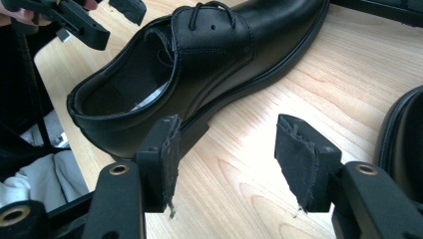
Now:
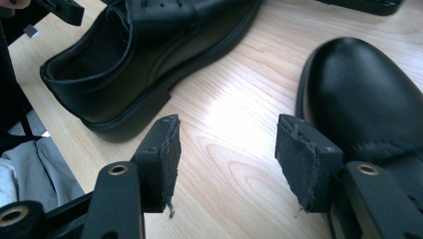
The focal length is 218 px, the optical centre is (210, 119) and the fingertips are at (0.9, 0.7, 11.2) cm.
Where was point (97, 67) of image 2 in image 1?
[132, 92]
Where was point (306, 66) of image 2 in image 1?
[399, 109]
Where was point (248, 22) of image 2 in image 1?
[307, 44]
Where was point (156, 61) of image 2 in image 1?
[200, 93]
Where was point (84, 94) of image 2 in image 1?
[115, 130]
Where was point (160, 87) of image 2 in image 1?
[199, 118]
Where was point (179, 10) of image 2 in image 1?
[231, 33]
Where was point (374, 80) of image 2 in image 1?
out of view
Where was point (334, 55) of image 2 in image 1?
out of view
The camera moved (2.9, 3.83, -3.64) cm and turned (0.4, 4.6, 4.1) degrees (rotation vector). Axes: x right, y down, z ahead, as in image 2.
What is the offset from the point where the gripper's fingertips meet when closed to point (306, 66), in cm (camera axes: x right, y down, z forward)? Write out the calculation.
Same point in image 1: (399, 109)
Lens distortion: small
With the camera's turn undone = (399, 109) rotated by (-0.4, -4.6, -4.1) degrees = (369, 99)
Shift in x = 369 - 306 = 63 px
Pixels from centre = 369 - 210 = 159 px
Depth = (focal length * move right - pixels from centre * move ahead) / shift = (218 * 2.9 - 159 * (-3.64)) / 63 = (632.2 - (-578.76)) / 63 = 1210.96 / 63 = 19.2 cm
Right of the camera = (x - centre x) * depth / focal length = (306 - 210) * 19.2 / 218 = 8.5 cm
Down from the camera = (y - centre y) * depth / focal length = (66 - 119) * 19.2 / 218 = -4.7 cm
Offset = (right, down, depth) - fingertips = (8.5, -4.7, 19.2) - (0.9, 0.7, 11.2) = (7.6, -5.4, 8.0) cm
Between the fingers? no
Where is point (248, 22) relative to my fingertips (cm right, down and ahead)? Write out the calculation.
Same point in image 1: (307, 44)
Lens distortion: small
With the camera's turn undone = (307, 44) rotated by (-0.4, -4.6, -4.1) degrees = (281, 42)
Shift in x = 281 - 248 = 33 px
Pixels from centre = 281 - 210 = 71 px
Depth = (focal length * move right - pixels from centre * move ahead) / shift = (218 * 2.9 - 71 * (-3.64)) / 33 = (632.2 - (-258.44)) / 33 = 890.64 / 33 = 27.0 cm
Right of the camera = (x - centre x) * depth / focal length = (248 - 210) * 27.0 / 218 = 4.7 cm
Down from the camera = (y - centre y) * depth / focal length = (22 - 119) * 27.0 / 218 = -12.0 cm
Offset = (right, down, depth) - fingertips = (4.7, -12.0, 27.0) - (0.9, 0.7, 11.2) = (3.8, -12.7, 15.8) cm
Between the fingers? no
